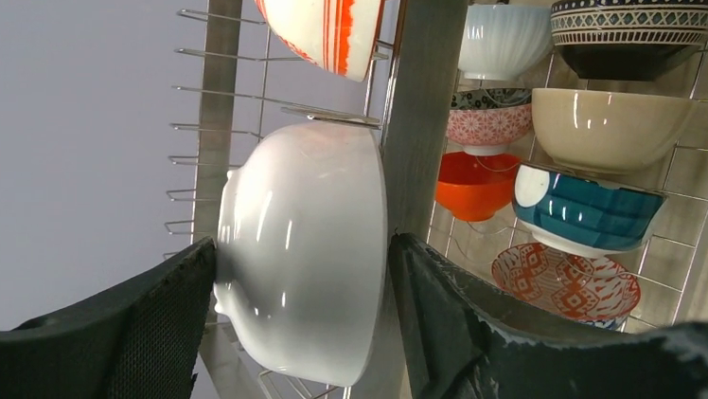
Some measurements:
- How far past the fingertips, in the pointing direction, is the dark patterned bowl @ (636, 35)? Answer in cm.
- 18.1 cm more.
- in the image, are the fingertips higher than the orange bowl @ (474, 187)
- Nope.
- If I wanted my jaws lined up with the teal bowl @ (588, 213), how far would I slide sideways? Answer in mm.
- 199 mm right.
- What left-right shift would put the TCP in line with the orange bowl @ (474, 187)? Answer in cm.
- 14.8 cm right or so.
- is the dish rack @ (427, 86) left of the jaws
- Nope
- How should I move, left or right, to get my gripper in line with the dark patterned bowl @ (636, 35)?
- Confirmed: right.
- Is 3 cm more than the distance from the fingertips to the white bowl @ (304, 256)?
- Yep
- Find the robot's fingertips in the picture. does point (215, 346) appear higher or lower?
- Point (215, 346) is lower in the picture.
